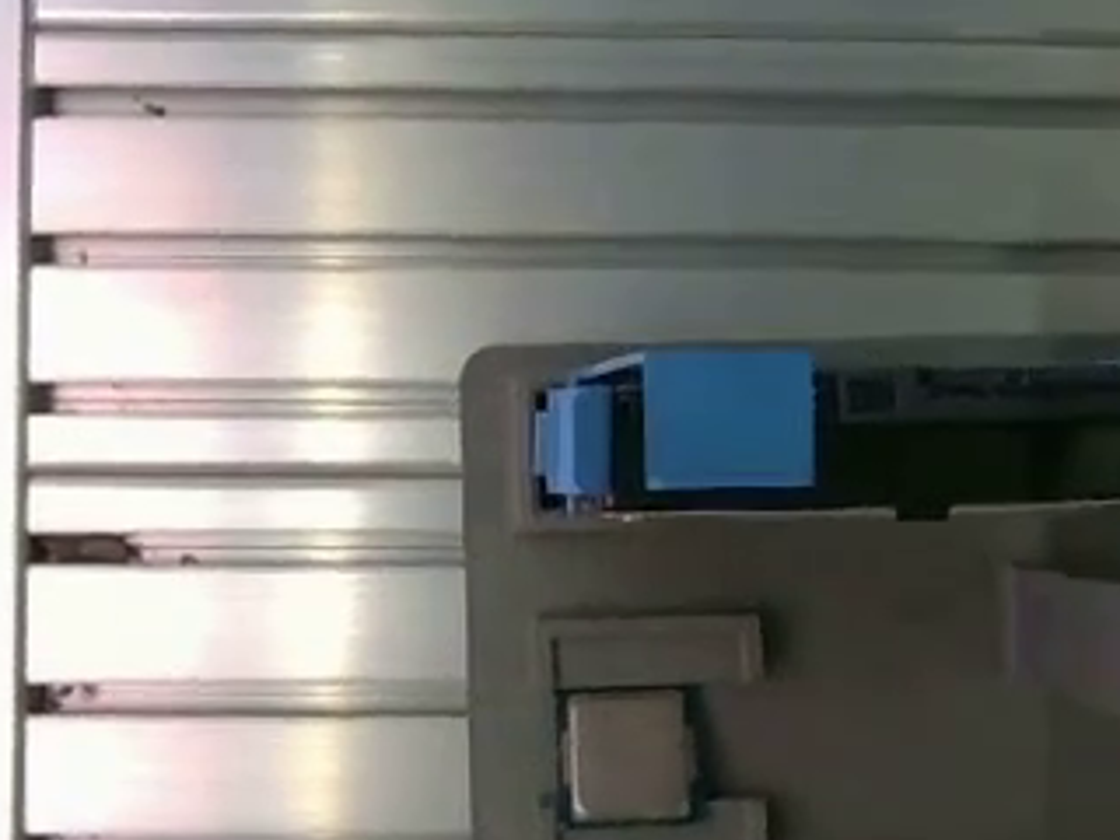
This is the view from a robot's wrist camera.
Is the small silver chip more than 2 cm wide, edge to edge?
yep

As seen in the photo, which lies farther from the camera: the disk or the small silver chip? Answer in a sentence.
Of the disk and the small silver chip, the more remote from the camera is the small silver chip.

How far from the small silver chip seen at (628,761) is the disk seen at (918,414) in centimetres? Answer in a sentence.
Going straight from the disk to the small silver chip covers 16.5 cm.

